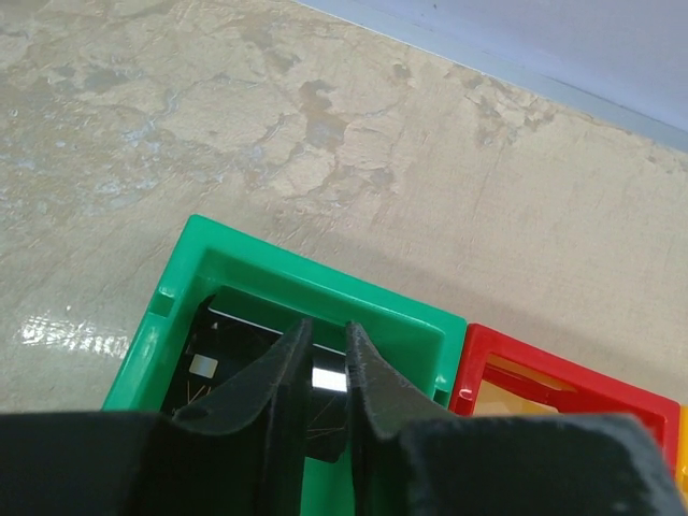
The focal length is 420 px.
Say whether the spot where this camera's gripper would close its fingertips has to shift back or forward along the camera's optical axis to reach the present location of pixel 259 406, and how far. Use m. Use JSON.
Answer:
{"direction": "back", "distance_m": 0.073}

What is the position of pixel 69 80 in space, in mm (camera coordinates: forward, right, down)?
(226, -154, -99)

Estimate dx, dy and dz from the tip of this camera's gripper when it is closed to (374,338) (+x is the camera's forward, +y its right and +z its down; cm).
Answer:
(4.4, 1.9, 1.1)

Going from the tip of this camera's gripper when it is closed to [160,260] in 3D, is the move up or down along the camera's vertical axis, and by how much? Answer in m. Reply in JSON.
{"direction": "up", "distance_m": 0.025}

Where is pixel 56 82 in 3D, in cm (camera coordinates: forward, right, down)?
(22.4, -15.9, -9.7)

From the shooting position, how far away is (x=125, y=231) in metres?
0.219

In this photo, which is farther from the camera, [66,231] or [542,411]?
[542,411]

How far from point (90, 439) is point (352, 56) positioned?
28.9 centimetres

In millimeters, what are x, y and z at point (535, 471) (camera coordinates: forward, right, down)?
(31, 14, 16)

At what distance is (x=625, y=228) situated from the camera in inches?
12.44

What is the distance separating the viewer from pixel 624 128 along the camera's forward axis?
1.108 feet

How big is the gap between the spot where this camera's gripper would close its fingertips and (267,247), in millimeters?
38

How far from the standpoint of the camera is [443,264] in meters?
0.267

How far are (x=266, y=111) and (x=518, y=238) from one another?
0.609 feet

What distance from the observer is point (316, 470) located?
21.6cm

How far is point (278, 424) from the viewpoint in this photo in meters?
0.074

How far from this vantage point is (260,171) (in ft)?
0.805

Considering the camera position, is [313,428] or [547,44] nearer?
[313,428]

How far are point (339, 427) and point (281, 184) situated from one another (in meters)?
0.138

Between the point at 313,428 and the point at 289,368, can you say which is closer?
the point at 289,368

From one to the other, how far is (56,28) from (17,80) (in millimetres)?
37

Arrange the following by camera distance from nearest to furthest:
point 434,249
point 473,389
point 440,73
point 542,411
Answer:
1. point 473,389
2. point 542,411
3. point 434,249
4. point 440,73

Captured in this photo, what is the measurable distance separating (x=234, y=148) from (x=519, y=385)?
20.6 cm

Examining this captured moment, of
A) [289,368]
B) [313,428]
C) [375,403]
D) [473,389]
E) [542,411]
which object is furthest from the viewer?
[542,411]

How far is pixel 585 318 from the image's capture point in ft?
0.949

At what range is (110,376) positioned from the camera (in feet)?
0.671

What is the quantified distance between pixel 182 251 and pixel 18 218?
0.122 metres
